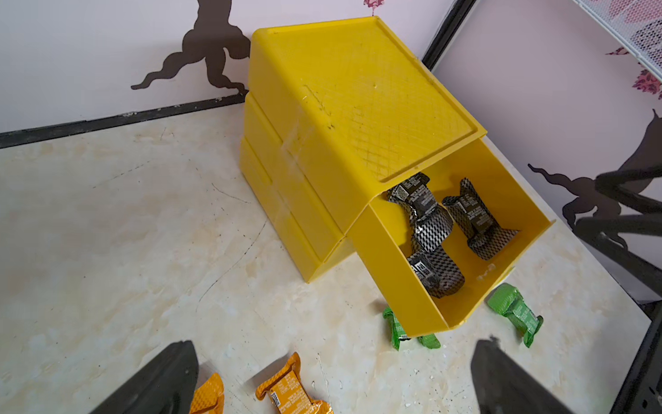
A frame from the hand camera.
Is pixel <146, 223> set back farther from the camera than pixel <338, 41>?
[1] Yes
[2] No
[1]
does the yellow chest at pixel <358, 86> sit further than 16cm away from the lens
[1] Yes
[2] No
[1]
From where this photo was taken, how far away is pixel <82, 140>?
[1] 27.8cm
[2] 60.1cm
[3] 40.9cm
[4] 18.9cm
[3]
Compute the depth of pixel <508, 31> in camera coordinates.
[1] 40.1cm
[2] 70.6cm
[2]
Depth reading at pixel <207, 186>?
[1] 43.8cm
[2] 24.1cm
[1]
Find the depth of pixel <109, 193>.
[1] 39.0cm
[2] 60.8cm
[3] 25.0cm
[4] 16.0cm
[1]
What's the depth of pixel <18, 128> in this frame?
[1] 23.1cm
[2] 40.4cm
[3] 7.5cm
[4] 13.2cm
[2]
